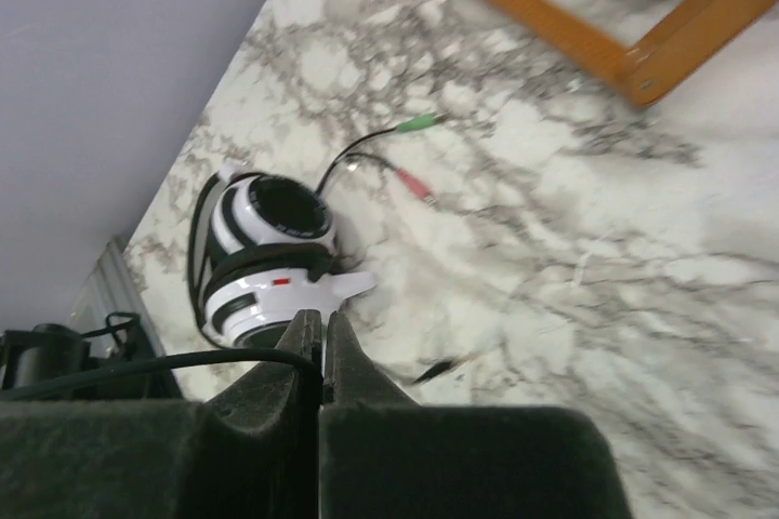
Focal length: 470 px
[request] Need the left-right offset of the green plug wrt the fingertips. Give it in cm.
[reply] 6.9 cm right
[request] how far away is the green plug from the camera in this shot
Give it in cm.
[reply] 35.4 cm
